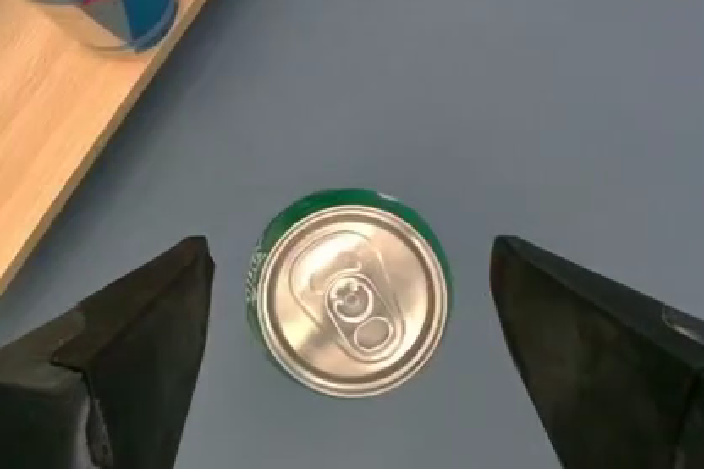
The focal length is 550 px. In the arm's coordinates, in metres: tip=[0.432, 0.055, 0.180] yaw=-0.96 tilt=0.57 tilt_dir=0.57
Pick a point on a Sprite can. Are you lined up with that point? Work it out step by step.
Sprite can: at (356, 302)
Spot straight below the gripper: (335, 273)
Gap right in the picture: about 0.006 m
Gap up in the picture: about -0.008 m
Picture right, in the arm's axes = (cos(yaw), sin(yaw)) = (cos(-0.96), sin(-0.96)) = (0.574, -0.819)
Picture up, in the arm's axes = (-sin(yaw), cos(yaw)) = (0.819, 0.574)
Move = gap right * picture right + gap up * picture up = 0.006 * (0.574, -0.819) + (-0.008) * (0.819, 0.574) = (-0.003, -0.010) m
Goal = tip + move = (0.432, 0.055) + (-0.003, -0.010) = (0.429, 0.045) m
Distance to move = sqrt((-0.003)^2 + (-0.010)^2) = 0.010 m
Lined up (within 0.02 m)? 0.010 < 0.02, so yes
